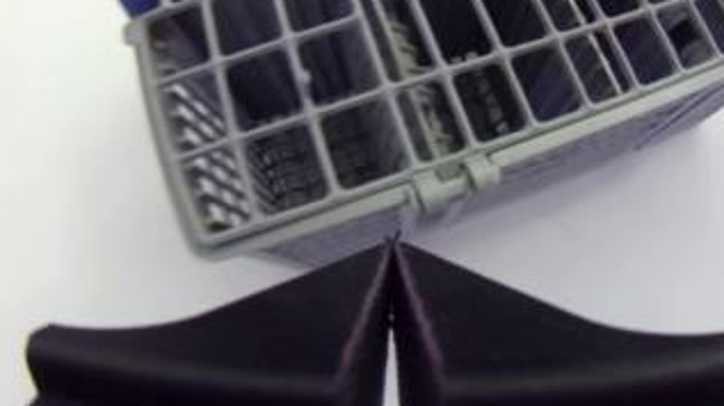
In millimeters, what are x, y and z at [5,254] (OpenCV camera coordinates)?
(-196, 37, 238)

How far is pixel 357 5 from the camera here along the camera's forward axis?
0.115 meters

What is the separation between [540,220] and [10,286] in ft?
0.896

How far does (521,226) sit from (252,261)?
11.9cm

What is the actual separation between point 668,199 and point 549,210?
61mm

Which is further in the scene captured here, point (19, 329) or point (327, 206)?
point (19, 329)

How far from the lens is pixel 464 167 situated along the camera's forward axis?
4.20 inches

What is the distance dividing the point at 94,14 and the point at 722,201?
0.358m

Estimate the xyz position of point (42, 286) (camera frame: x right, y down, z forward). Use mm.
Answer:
(-166, 50, 233)

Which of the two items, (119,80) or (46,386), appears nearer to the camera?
(46,386)

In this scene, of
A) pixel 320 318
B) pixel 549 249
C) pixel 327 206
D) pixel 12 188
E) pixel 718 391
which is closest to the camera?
pixel 718 391

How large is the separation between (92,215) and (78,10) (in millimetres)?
128

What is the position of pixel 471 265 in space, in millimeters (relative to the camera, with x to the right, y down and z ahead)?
(47, 28, 219)

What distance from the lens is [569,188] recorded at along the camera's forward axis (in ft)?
0.725

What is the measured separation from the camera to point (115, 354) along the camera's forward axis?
0.042 m

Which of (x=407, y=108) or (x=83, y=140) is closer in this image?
(x=407, y=108)

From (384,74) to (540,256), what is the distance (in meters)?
0.138

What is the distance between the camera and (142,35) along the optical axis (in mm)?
119

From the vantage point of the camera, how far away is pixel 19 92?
25.6cm

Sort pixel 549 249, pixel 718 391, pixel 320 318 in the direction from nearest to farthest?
pixel 718 391 < pixel 320 318 < pixel 549 249

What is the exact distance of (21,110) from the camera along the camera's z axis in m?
0.253

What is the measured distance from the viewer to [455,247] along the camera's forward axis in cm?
22.1

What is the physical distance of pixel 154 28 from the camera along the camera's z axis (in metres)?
0.121
